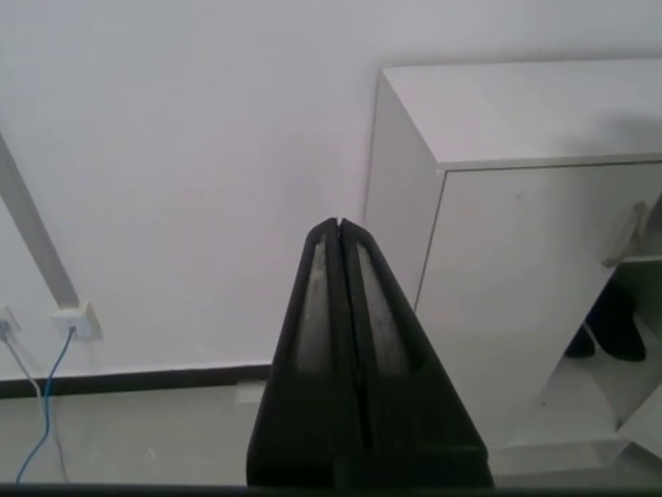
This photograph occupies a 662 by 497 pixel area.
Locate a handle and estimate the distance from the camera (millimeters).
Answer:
(625, 236), 504 millimeters

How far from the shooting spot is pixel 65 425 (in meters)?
0.952

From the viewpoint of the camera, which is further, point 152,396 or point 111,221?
point 152,396

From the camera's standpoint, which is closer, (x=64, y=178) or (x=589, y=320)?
(x=64, y=178)

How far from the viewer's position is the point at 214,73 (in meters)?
0.590

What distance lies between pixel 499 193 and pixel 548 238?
9.5 centimetres

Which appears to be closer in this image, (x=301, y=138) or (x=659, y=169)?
(x=659, y=169)

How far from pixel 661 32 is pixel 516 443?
70.1cm

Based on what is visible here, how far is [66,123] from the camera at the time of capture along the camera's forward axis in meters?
0.602

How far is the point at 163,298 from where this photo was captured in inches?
33.07

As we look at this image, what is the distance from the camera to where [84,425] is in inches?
37.56

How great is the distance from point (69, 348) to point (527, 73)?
3.087 ft

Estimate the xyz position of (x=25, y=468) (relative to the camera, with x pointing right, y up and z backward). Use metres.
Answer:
(-0.634, -0.457, -0.892)

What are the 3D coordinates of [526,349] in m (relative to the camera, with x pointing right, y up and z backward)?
(0.265, -0.138, -0.633)

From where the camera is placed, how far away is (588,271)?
1.770ft

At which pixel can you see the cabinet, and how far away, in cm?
(524,276), 52.6 cm

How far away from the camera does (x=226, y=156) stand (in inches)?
26.35

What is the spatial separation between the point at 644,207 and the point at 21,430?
1178mm

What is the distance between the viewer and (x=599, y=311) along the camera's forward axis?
819 millimetres
